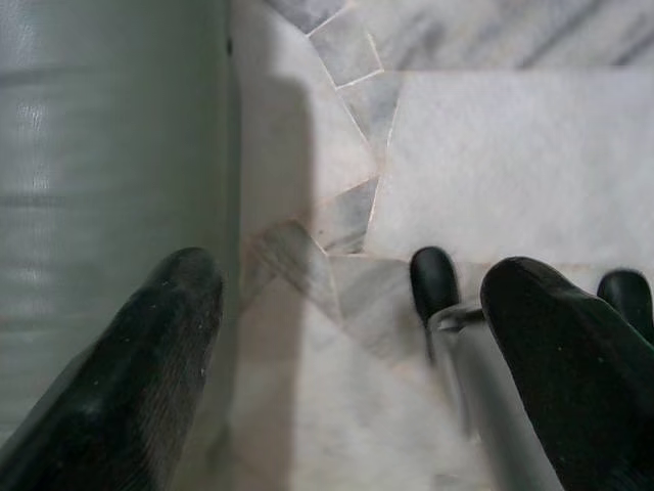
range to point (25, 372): 27.9 cm
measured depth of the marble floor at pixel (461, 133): 63.9 cm
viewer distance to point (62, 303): 28.1 cm
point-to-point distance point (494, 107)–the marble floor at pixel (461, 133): 6.0 cm
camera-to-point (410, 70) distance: 64.0 cm
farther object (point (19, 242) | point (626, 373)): point (19, 242)
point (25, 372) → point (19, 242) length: 8.8 cm
